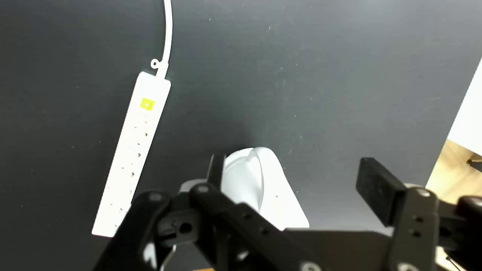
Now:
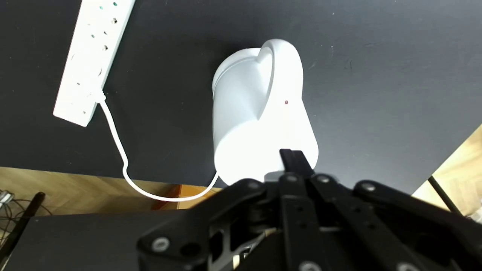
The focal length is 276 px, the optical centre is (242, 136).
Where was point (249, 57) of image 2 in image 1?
[241, 158]
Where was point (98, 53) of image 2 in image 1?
[127, 179]
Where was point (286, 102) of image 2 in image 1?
[276, 196]
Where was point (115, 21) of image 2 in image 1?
[139, 155]
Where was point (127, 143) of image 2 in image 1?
hidden
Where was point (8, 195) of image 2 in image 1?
out of view
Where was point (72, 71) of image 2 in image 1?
[107, 197]
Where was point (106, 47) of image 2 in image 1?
[133, 173]
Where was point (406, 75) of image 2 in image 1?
[362, 144]
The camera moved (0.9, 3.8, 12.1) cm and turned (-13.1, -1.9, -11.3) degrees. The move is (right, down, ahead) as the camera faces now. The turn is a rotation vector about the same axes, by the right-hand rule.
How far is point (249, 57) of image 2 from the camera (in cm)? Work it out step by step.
In image 1: (241, 158)
Lens distortion: small
Without the rotation = (241, 158) rotated by (13.1, 1.9, 11.3) degrees = (252, 95)
Parallax in y = 95 - 57 = 38 px
Pixels from centre = 95 - 136 = -41 px
Depth = (focal length × move down - pixels from centre × move ahead) / parallax = (276 × 3.8 - (-41) × 12.1) / 38 = (1048.8 - (-496.1)) / 38 = 1544.9 / 38 = 40.7 cm
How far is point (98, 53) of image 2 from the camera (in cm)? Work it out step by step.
In image 1: (127, 179)
Lens distortion: small
Without the rotation = (127, 179) rotated by (13.1, 1.9, 11.3) degrees = (138, 94)
Parallax in y = 94 - 53 = 41 px
Pixels from centre = 94 - 136 = -42 px
Depth = (focal length × move down - pixels from centre × move ahead) / parallax = (276 × 3.8 - (-42) × 12.1) / 41 = (1048.8 - (-508.2)) / 41 = 1557 / 41 = 38.0 cm
